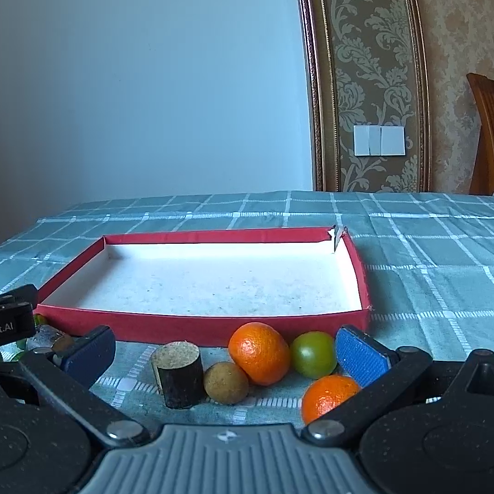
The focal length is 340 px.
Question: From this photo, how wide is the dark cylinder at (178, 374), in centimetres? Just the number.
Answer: 3.1

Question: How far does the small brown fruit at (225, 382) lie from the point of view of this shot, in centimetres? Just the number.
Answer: 20.7

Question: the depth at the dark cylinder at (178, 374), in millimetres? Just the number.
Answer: 206

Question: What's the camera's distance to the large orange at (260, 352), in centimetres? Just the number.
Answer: 21.2

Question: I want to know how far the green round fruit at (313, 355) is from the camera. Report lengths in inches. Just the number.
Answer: 8.6

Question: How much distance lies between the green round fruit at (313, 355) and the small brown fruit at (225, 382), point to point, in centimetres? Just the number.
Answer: 6.2

